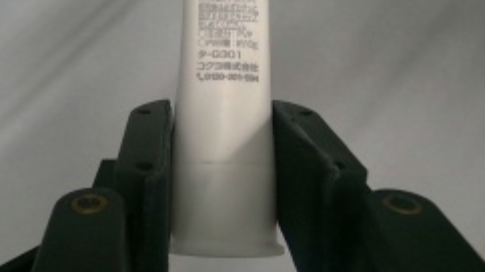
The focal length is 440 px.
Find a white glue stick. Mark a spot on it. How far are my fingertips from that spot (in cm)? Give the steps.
Where the fingertips would meet: at (229, 142), depth ≈ 11.2 cm
White glue stick: at (223, 175), depth ≈ 9.3 cm
Ahead = object depth − fingertip depth = 9.3 − 11.2 = -1.9 cm
Right of the fingertips ≈ -0.3 cm
Down from the fingertips ≈ 0.7 cm
Straight-line distance = √(ahead² + right² + down²) = √((-1.9)² + (-0.3)² + 0.7²) = 2.0 cm
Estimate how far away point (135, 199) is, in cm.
7.7
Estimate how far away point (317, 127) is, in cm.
9.1
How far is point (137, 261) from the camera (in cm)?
7.7
